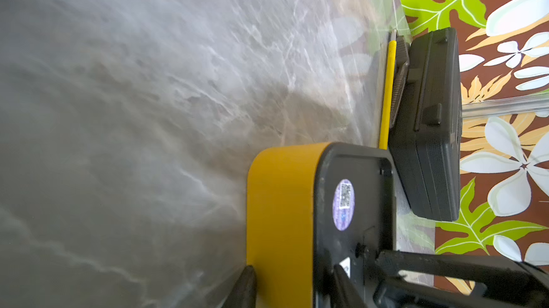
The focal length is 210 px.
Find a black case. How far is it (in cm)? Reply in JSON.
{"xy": [424, 138], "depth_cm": 24.1}
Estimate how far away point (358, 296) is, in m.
0.07
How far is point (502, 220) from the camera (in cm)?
54.9
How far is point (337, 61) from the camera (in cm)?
17.3
